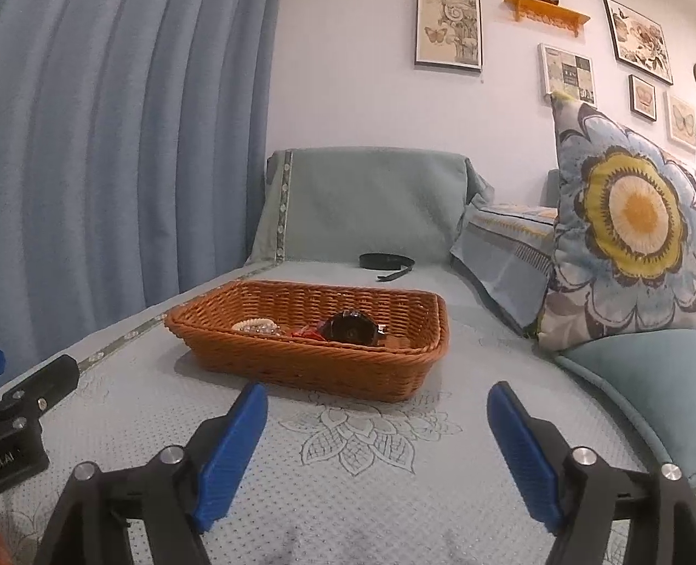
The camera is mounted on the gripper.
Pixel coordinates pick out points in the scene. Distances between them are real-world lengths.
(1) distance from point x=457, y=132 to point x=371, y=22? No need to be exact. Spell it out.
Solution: sixty-nine centimetres
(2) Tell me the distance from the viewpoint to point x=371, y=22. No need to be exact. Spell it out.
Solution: one hundred twenty-three centimetres
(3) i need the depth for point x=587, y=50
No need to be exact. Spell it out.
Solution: one hundred seven centimetres
